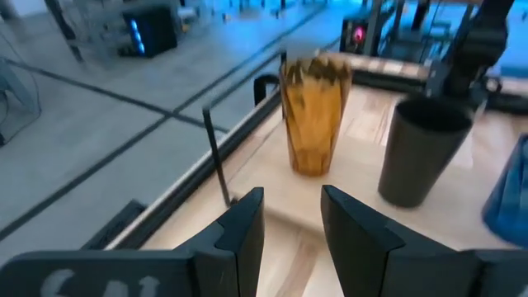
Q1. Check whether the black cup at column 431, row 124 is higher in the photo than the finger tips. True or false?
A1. True.

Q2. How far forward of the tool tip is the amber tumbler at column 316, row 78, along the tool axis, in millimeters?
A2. 272 mm.

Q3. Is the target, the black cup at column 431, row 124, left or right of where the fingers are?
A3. Looks like right.

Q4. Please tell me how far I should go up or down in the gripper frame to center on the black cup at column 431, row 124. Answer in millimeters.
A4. You'd move 21 mm down.

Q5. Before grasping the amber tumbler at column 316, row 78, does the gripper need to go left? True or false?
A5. False.

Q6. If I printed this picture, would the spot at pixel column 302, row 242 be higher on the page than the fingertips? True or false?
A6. False.

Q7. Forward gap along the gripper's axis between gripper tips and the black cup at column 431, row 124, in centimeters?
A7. That'd be 20.8 cm.

